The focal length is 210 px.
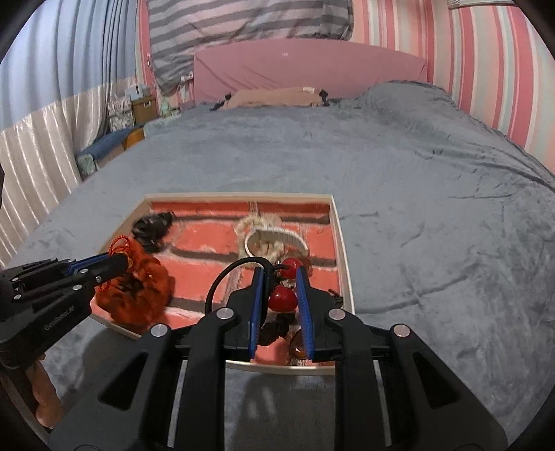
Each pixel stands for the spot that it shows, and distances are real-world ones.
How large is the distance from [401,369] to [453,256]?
29.1cm

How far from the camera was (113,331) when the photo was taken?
16.8cm

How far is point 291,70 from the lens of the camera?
136.3 cm

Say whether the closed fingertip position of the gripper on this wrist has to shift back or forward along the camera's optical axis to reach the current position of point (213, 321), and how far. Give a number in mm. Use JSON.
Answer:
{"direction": "back", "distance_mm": 58}

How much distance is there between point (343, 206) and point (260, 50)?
1.653 metres

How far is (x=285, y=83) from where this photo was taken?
4.666 feet

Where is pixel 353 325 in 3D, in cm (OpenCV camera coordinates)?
(2.8, 3.9, 6.9)

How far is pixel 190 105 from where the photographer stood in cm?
161.5

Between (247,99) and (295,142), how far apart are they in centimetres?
101.5

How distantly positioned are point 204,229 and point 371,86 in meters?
1.552

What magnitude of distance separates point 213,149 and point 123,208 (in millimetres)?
328

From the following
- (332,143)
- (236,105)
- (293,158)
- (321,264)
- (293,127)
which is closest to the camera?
(321,264)

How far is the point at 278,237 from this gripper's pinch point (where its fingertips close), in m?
0.124

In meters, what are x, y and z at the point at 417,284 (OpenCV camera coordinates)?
(0.171, 0.078, 0.214)

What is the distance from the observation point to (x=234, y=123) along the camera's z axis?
86.2 cm

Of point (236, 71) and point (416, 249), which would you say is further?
point (236, 71)

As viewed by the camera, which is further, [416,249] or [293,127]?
[293,127]

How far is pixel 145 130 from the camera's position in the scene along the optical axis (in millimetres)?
1510

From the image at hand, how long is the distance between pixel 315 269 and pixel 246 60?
1.764 m

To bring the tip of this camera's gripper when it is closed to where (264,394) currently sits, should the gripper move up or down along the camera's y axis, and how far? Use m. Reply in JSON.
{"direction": "down", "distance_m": 0.110}

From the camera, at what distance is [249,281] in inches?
9.29

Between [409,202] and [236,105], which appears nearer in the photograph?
[409,202]

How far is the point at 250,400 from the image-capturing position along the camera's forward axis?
131 mm

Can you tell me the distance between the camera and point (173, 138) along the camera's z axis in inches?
30.23

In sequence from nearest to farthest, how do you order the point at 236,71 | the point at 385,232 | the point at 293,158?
the point at 385,232
the point at 293,158
the point at 236,71

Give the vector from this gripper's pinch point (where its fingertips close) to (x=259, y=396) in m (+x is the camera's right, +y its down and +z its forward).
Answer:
(-0.016, 0.111, 0.006)

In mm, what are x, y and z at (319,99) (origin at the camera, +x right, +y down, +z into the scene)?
(292, -839, 1300)
